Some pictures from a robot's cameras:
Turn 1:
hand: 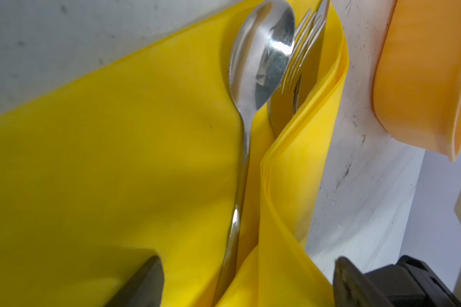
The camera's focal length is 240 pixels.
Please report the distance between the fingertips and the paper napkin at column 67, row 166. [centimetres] around 7 centimetres
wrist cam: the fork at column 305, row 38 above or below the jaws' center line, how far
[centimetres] up by 7 centimetres
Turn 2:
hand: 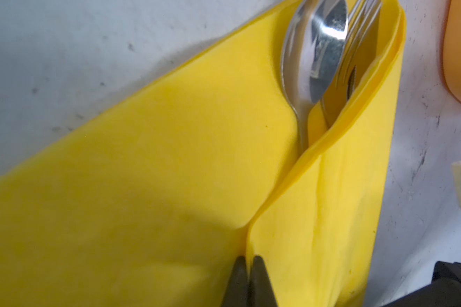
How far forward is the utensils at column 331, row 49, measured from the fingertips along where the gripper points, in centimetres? around 4 centimetres
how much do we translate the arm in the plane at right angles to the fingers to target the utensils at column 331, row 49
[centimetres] right by 3 centimetres / up by 7 centimetres
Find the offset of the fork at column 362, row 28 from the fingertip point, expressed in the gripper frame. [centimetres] right by 6 centimetres / up by 8 centimetres / forward by 7 centimetres
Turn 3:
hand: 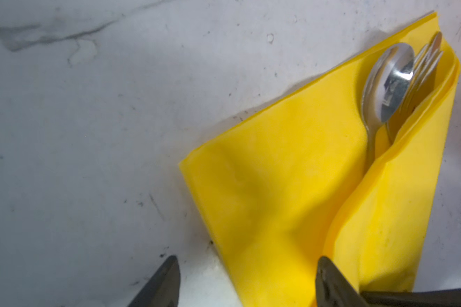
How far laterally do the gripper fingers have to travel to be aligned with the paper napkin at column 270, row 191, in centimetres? right by 1 centimetre
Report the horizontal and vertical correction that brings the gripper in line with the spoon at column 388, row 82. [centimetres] right by 8 centimetres / up by 5 centimetres
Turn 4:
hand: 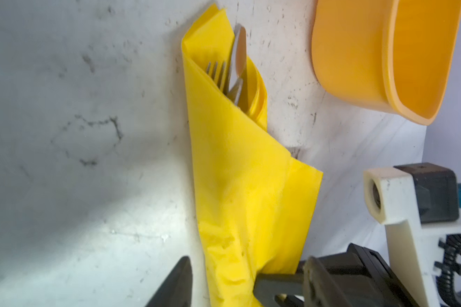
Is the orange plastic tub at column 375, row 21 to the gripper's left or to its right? right
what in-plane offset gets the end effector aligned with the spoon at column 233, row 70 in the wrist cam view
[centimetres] left by 1 centimetre / up by 6 centimetres
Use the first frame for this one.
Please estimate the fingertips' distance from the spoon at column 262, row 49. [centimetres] around 8 centimetres
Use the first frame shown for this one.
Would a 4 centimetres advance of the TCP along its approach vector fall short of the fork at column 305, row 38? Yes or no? yes
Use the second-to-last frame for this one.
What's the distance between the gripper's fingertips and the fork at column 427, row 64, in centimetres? around 16 centimetres
